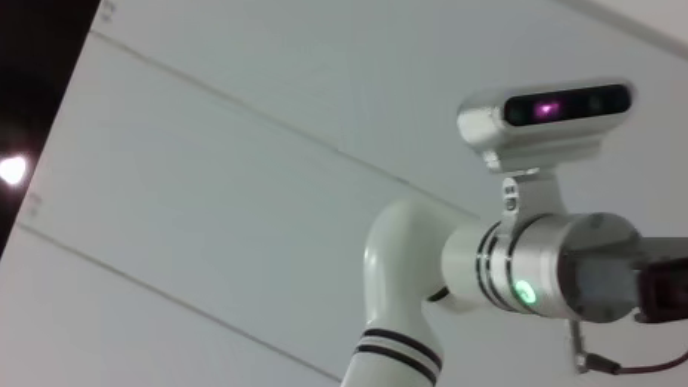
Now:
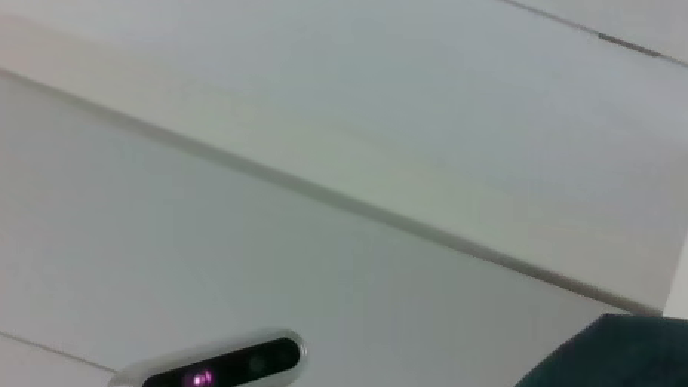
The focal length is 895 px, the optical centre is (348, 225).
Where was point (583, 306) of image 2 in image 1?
out of view
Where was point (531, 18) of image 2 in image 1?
out of view
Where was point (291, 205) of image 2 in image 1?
[540, 2]
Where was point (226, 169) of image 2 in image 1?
out of view
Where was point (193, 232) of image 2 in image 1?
[441, 21]
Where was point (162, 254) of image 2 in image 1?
[409, 40]
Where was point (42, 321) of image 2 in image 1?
[297, 92]
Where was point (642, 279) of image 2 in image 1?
out of view
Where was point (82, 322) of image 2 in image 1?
[332, 97]
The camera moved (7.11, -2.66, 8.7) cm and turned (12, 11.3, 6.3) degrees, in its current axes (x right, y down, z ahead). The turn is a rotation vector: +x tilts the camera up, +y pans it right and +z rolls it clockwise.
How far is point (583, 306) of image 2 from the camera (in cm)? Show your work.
Match in image 1: out of view, so can't triangulate
Depth by eye ≈ 128.7 cm
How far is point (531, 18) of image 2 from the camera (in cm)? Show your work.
Match in image 1: out of view, so can't triangulate
Depth by eye ≈ 58.6 cm
